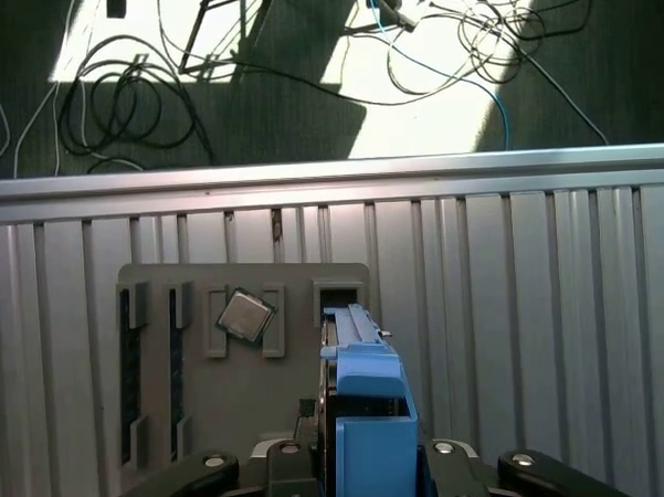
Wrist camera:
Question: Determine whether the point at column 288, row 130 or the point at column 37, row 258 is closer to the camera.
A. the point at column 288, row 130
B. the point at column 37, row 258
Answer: B

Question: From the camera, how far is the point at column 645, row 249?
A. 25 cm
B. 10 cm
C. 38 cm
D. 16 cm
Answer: C

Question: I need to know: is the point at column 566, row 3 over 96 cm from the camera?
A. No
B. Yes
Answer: B

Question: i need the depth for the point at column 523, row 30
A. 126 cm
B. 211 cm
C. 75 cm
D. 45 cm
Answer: A

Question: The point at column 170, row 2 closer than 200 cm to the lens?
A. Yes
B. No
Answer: A

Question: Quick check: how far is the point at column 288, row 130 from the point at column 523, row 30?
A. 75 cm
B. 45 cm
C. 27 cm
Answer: A

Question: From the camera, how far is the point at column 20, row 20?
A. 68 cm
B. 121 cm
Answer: B

